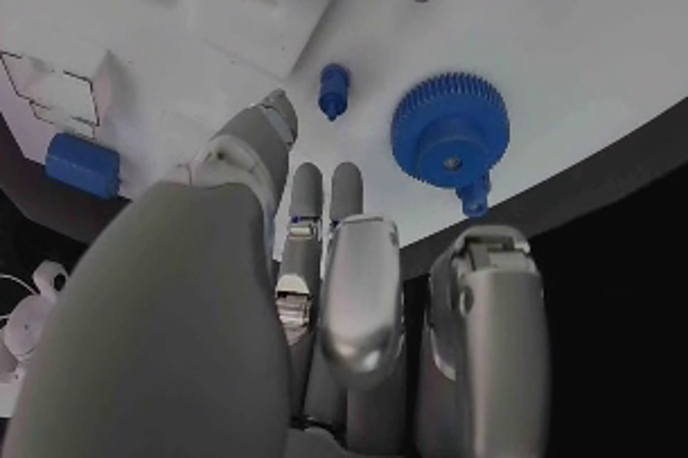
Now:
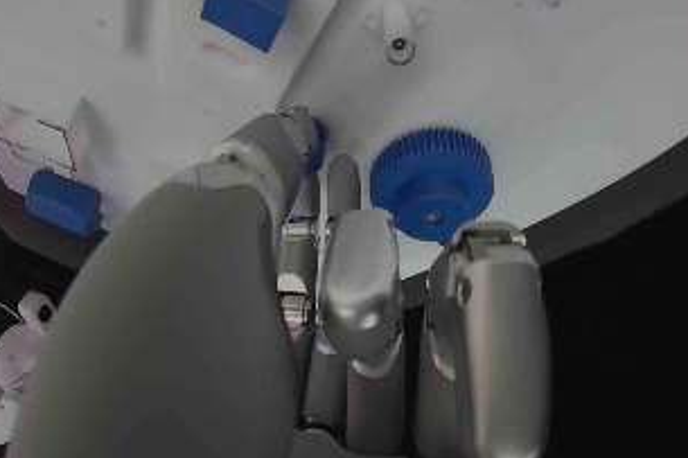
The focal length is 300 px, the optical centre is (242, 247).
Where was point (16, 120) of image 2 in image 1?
[40, 77]
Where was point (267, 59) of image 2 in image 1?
[297, 0]
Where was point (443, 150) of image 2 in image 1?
[461, 93]
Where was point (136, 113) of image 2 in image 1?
[162, 64]
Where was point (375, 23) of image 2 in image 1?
out of view
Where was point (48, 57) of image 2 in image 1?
[76, 9]
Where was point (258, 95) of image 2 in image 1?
[285, 37]
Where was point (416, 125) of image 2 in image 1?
[435, 69]
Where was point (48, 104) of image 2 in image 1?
[74, 57]
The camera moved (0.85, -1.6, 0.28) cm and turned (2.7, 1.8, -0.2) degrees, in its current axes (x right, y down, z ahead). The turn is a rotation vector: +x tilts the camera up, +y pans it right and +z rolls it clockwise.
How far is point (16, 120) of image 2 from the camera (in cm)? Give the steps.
Match in image 1: (40, 77)
Lens distortion: too large to triangulate
Depth ≈ 14.9 cm
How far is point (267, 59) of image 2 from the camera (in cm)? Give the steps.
Match in image 1: (297, 0)
Lens distortion: too large to triangulate
Depth ≈ 9.9 cm
